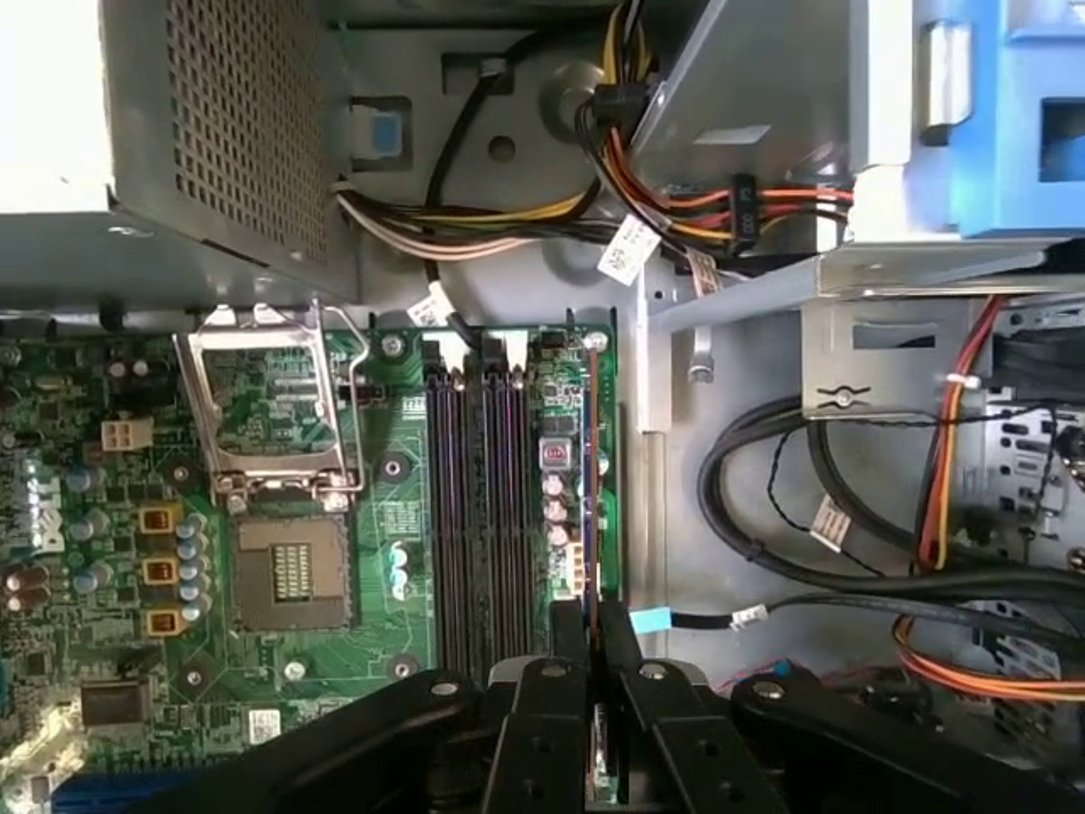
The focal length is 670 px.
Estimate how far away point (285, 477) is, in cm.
23.1
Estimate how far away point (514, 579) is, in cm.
23.8
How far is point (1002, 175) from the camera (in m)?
0.09
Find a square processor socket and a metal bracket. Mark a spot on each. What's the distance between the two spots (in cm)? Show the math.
Square processor socket: pixel (292, 568), depth ≈ 23.9 cm
Metal bracket: pixel (322, 473), depth ≈ 23.2 cm
Offset across the image ≈ 3.7 cm
Depth offset = 23.9 - 23.2 = 0.7 cm
Total distance = sqrt(offset across the image^2 + depth offset^2) = sqrt(3.7^2 + 0.7^2) = 3.8 cm
